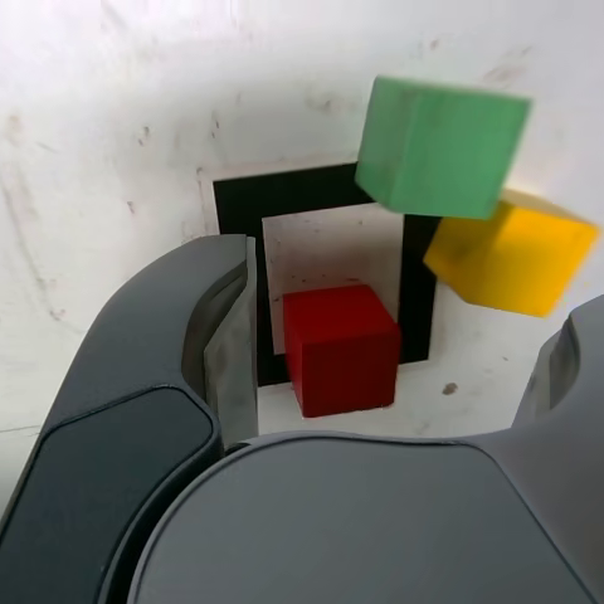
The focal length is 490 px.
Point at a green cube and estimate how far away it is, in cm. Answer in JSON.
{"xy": [441, 146], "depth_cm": 14.8}
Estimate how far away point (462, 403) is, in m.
0.261
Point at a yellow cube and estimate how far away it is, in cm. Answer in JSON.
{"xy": [511, 254], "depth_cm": 16.9}
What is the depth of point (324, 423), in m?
0.258
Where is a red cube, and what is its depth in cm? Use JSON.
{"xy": [341, 347], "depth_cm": 18.7}
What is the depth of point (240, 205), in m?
0.194
